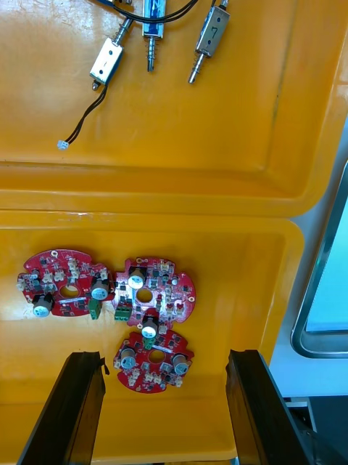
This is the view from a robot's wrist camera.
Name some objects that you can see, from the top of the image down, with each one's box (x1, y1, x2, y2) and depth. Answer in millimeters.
1. yellow plastic tray: [0, 0, 348, 217]; 253 mm
2. silver metal tray: [291, 162, 348, 358]; 352 mm
3. yellow plastic tray: [0, 211, 303, 464]; 303 mm
4. red circuit board: [17, 249, 115, 317]; 276 mm
5. red circuit board: [113, 257, 196, 334]; 300 mm
6. red circuit board: [114, 330, 194, 394]; 336 mm

